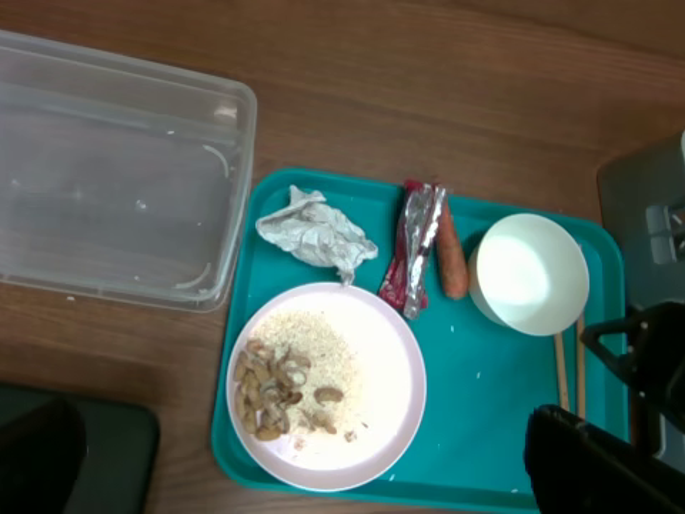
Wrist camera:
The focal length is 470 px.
> How far are the pincers' tips from the teal tray at 491,364 (cm)?
42.8 centimetres.
